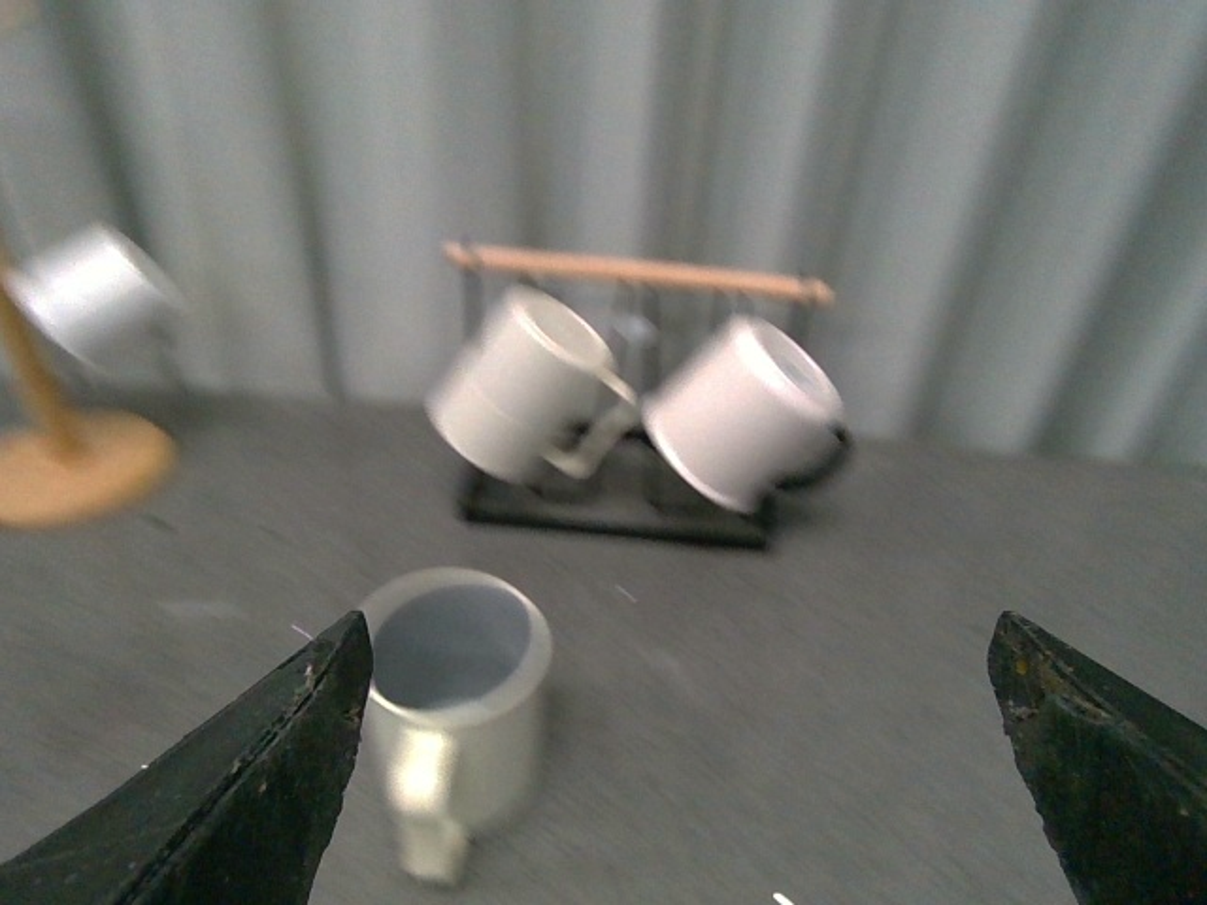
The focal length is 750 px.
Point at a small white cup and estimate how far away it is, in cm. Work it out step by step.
Location: (517, 387)
Endpoints: (481, 469), (593, 329)
Apparent size = sqrt((593 - 481)^2 + (469 - 329)^2) = 179 px
Physical size: about 11.6 cm
Depth = focal length * physical size / apparent size = 750 * 11.6 / 179 = 48.6 cm
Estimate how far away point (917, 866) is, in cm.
35.4
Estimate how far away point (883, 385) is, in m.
0.666
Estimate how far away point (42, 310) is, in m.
0.464
